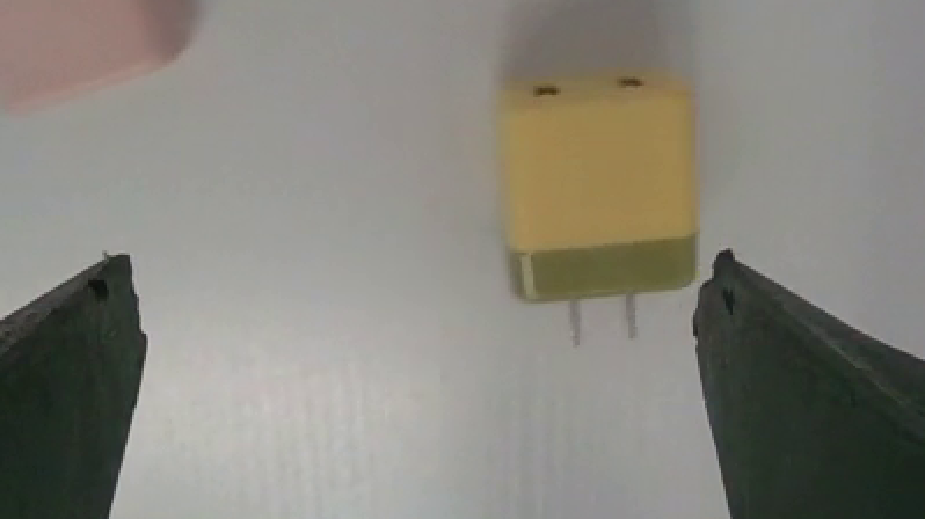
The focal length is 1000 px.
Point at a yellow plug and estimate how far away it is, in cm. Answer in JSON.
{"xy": [603, 205], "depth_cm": 20.8}
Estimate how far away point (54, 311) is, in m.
0.117
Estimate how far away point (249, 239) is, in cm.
23.9
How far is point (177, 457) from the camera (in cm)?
25.8
